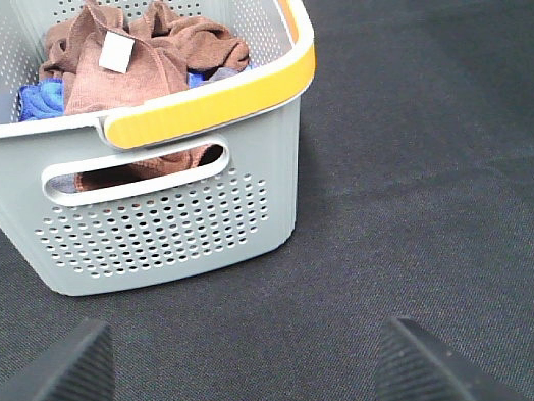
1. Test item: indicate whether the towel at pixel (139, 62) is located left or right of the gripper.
left
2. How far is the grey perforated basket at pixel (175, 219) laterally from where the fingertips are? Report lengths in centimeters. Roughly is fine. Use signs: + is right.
-5
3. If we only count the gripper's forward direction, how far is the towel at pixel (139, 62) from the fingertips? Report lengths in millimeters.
420
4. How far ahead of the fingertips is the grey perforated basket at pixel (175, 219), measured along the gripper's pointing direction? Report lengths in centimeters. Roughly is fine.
25
